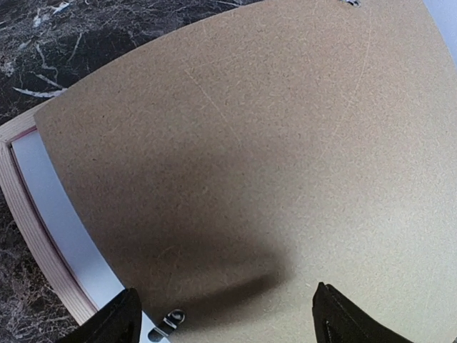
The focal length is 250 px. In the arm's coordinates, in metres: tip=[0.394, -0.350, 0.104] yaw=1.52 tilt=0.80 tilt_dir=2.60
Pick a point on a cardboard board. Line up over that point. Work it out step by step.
Cardboard board: at (264, 153)
Spot straight below the gripper: (217, 297)
Offset right in the image ≈ 0.015 m
Offset up in the image ≈ 0.064 m
Image right, in the arm's axes = (cos(yaw), sin(yaw)) = (cos(1.52), sin(1.52)) = (0.051, 0.999)
Image up, in the arm's axes = (-sin(yaw), cos(yaw)) = (-0.999, 0.051)
Move = offset right × image right + offset up × image up = 0.015 × (0.051, 0.999) + 0.064 × (-0.999, 0.051) = (-0.063, 0.018) m
New position = tip + move = (0.394, -0.350) + (-0.063, 0.018) = (0.331, -0.332) m
Length of the move = √((-0.063)² + 0.018²) = 0.066 m
Lined up before the move (within 0.02 m)? 0.066 ≥ 0.02, so no
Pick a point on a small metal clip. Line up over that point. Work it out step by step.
Small metal clip: at (173, 319)
Spot straight below the gripper: (217, 297)
Offset right in the image ≈ -0.018 m
Offset up in the image ≈ -0.011 m
Image right, in the arm's axes = (cos(yaw), sin(yaw)) = (cos(1.52), sin(1.52)) = (0.051, 0.999)
Image up, in the arm's axes = (-sin(yaw), cos(yaw)) = (-0.999, 0.051)
Move = offset right × image right + offset up × image up = -0.018 × (0.051, 0.999) + (-0.011) × (-0.999, 0.051) = (0.010, -0.019) m
New position = tip + move = (0.394, -0.350) + (0.010, -0.019) = (0.404, -0.369) m
Length of the move = √(0.010² + (-0.019)²) = 0.021 m
Lined up before the move (within 0.02 m)? 0.021 ≥ 0.02, so no
